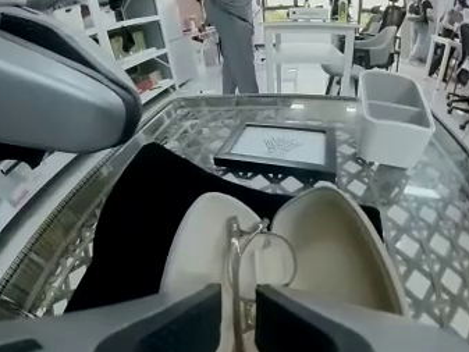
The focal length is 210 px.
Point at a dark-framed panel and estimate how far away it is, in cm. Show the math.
Location: (276, 149)
Edges: (219, 151), (336, 156)
Size in the image = √((336 - 219)² + (156 - 151)²) = 117 px
Physical size ≈ 15.3 cm
Distance = focal length · physical size / size in the image = 210 · 15.3 / 117 = 27.5 cm
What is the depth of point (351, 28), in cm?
95.1
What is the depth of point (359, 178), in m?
0.25
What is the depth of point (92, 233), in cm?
23.5
